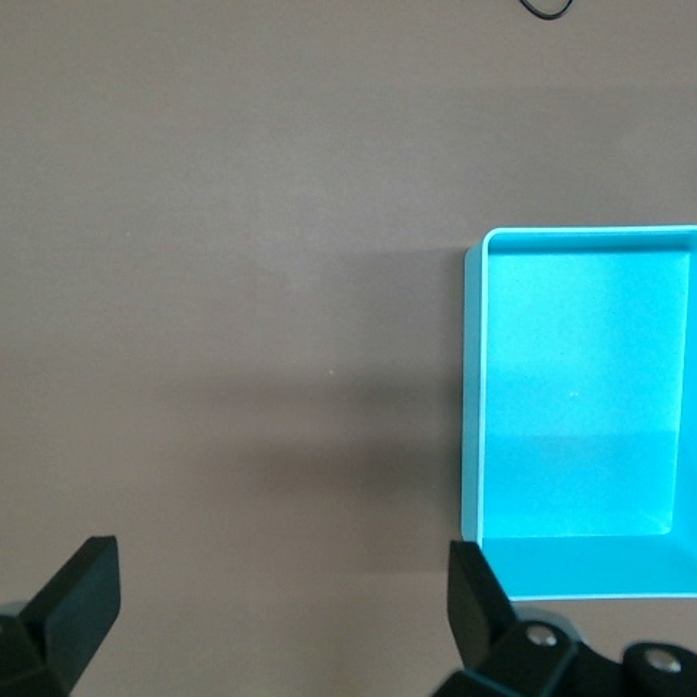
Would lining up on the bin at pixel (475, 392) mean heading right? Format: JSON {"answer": true}
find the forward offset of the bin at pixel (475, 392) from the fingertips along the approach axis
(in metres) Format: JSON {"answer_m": 0.338}
